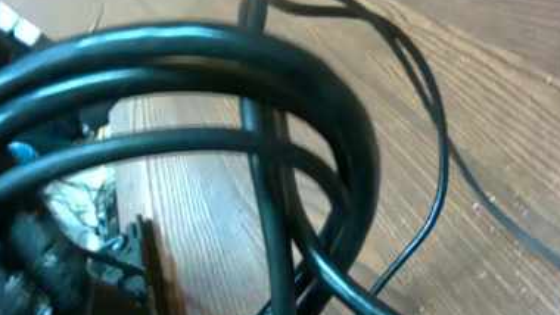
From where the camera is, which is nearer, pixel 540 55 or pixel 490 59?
pixel 540 55

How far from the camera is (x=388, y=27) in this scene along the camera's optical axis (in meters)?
0.45

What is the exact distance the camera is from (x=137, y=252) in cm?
51.5

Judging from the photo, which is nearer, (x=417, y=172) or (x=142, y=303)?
(x=417, y=172)

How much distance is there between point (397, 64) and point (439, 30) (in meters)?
0.04

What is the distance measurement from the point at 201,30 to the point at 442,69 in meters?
0.34

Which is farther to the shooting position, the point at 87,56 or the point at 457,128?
the point at 457,128

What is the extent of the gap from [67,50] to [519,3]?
37.4cm

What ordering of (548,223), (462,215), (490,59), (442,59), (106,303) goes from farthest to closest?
(106,303)
(442,59)
(490,59)
(462,215)
(548,223)

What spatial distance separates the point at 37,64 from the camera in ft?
0.22

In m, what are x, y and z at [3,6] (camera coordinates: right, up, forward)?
(-0.451, 0.247, 0.795)

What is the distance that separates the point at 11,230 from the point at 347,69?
421 millimetres

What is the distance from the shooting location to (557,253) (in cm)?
25.1

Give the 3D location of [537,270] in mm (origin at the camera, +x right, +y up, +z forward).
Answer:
(141, -62, 255)

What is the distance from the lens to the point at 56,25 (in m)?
0.83

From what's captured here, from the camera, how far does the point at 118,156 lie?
0.227ft

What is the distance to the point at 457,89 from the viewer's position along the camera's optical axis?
35.9cm

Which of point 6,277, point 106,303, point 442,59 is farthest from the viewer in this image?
point 106,303

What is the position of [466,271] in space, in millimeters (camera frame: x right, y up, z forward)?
(112, -69, 283)

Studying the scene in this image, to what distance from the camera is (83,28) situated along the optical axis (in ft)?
2.78

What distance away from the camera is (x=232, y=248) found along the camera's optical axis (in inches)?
17.86

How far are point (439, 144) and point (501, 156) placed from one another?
0.05 meters
